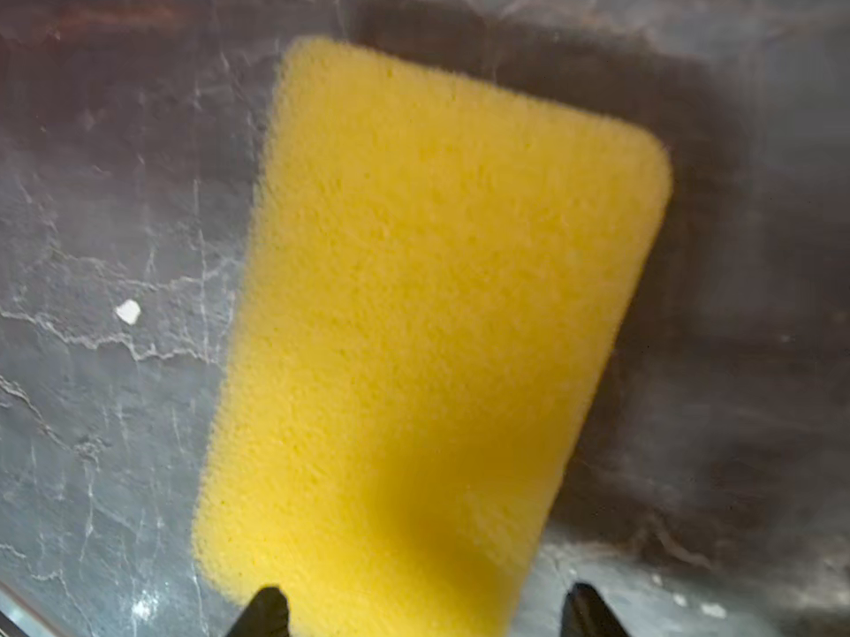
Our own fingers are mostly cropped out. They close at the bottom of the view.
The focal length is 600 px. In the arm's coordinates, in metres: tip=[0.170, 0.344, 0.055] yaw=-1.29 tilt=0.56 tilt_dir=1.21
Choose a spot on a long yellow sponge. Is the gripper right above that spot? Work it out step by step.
Long yellow sponge: at (433, 367)
Going straight down, the gripper lands at: (453, 562)
Gap right in the picture ≈ -0.003 m
Gap up in the picture ≈ 0.035 m
Picture right, in the arm's axes = (cos(yaw), sin(yaw)) = (cos(-1.29), sin(-1.29)) = (0.277, -0.961)
Picture up, in the arm's axes = (-sin(yaw), cos(yaw)) = (0.961, 0.277)
Move = gap right · picture right + gap up · picture up = -0.003 · (0.277, -0.961) + 0.035 · (0.961, 0.277) = (0.033, 0.013) m
New position = tip + move = (0.170, 0.344) + (0.033, 0.013) = (0.203, 0.357) m
Length of the move = √(0.033² + 0.013²) = 0.035 m
Lined up (within 0.02 m)? 0.035 ≥ 0.02, so no
